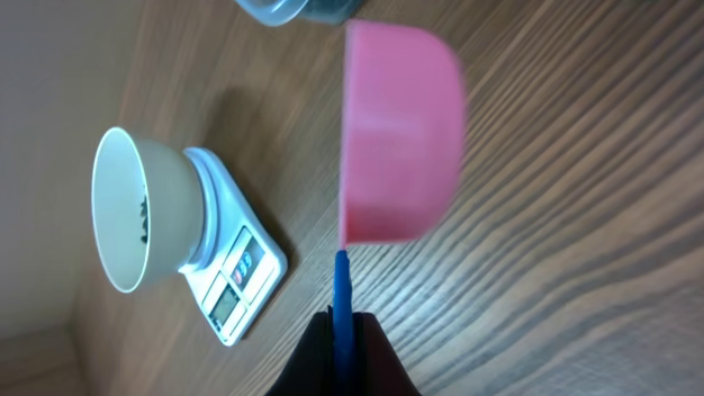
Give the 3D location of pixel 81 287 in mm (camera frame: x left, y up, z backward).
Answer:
(637, -211, -841)

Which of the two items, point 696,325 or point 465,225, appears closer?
point 696,325

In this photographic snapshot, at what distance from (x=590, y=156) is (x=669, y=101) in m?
0.039

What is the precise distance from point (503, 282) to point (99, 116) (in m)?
0.683

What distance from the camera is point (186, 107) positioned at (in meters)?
0.470

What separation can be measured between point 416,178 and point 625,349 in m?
0.175

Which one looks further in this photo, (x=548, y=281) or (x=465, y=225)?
(x=465, y=225)

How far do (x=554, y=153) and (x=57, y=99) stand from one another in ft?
2.250

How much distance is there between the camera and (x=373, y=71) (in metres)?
0.094

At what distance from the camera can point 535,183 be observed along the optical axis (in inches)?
8.28

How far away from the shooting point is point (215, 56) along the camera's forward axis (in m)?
0.418

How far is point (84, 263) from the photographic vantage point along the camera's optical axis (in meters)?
0.817

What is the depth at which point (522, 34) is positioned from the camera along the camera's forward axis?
0.210 meters

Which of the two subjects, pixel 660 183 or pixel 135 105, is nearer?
pixel 660 183

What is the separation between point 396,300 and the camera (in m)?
0.277

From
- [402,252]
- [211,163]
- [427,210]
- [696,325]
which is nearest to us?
[427,210]

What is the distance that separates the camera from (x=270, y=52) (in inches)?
13.98

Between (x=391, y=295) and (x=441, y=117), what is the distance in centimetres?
20.7

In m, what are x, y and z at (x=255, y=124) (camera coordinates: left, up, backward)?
(0.100, 0.076, -0.376)

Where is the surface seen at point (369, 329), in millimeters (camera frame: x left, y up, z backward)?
(-4, -29, -80)

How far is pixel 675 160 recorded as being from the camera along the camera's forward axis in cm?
17.2

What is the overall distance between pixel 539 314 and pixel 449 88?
17.3cm

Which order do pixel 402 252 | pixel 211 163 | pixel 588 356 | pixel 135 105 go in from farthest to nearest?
pixel 135 105
pixel 211 163
pixel 402 252
pixel 588 356
